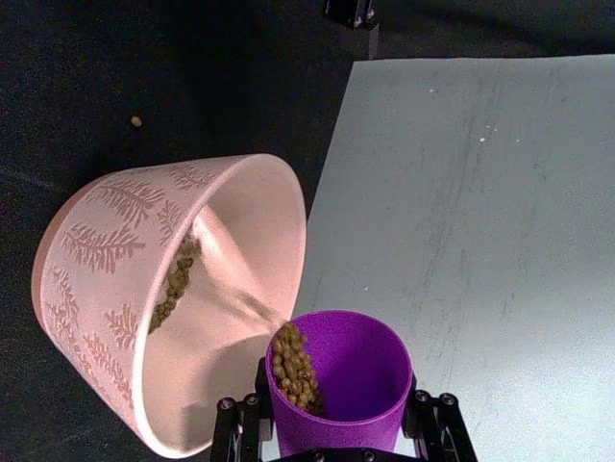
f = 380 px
the stray bean located at <135, 121> observed depth:
18.7 centimeters
point <68, 115> distance to camera:
15.8 centimeters
true distance the stray bean located at <135, 121> to point <25, 163>:
5.6 centimeters
3D dist point <68, 115> to point <350, 344>:
15.2 centimeters
